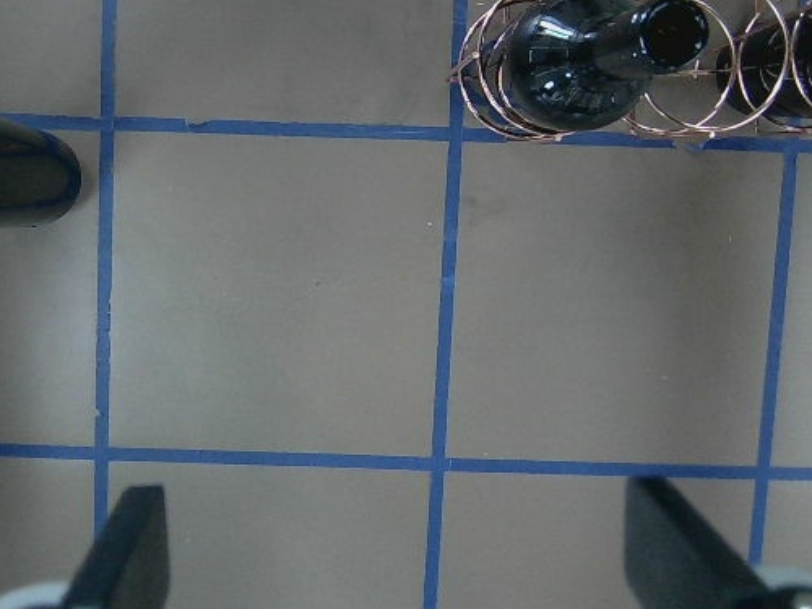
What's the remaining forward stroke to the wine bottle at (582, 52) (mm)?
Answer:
186 millimetres.
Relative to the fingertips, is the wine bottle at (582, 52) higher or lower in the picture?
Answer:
The wine bottle at (582, 52) is higher in the picture.
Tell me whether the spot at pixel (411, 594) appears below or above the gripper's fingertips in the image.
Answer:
In the image, the spot at pixel (411, 594) is below the gripper's fingertips.
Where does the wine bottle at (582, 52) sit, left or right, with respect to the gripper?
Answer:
Confirmed: right.
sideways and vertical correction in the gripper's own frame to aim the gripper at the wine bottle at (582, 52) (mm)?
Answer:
The gripper should go 98 millimetres to the right and 116 millimetres up.
